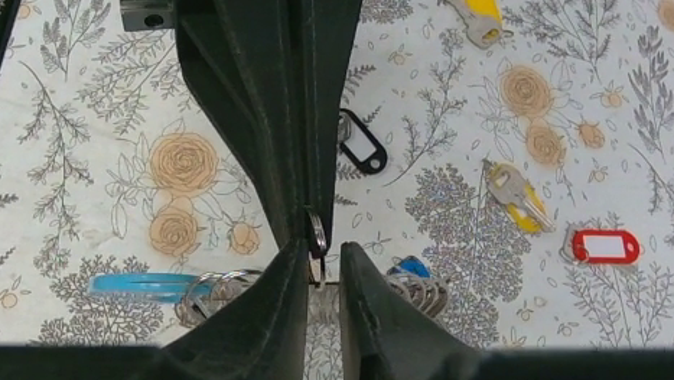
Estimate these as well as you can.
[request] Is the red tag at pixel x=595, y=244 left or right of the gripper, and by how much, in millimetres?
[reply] 174mm right
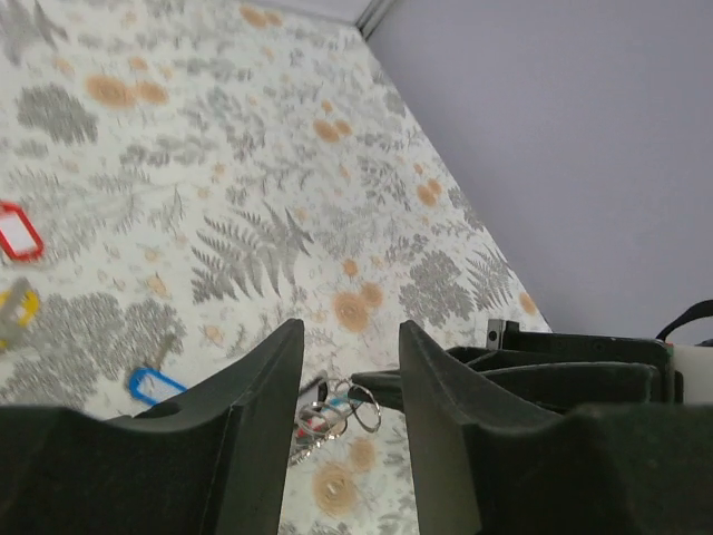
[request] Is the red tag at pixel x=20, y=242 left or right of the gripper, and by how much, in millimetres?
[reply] 230mm left
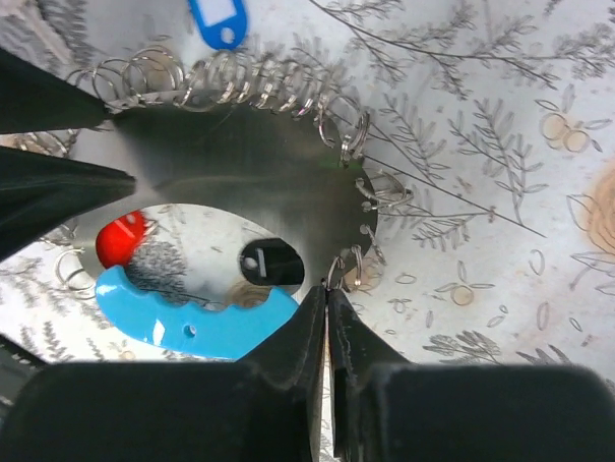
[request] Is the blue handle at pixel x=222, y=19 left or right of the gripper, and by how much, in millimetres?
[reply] 45mm left
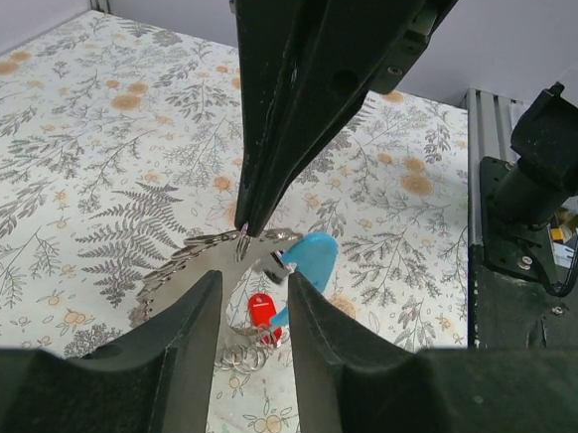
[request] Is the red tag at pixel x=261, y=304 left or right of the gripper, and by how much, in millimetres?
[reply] 3mm right
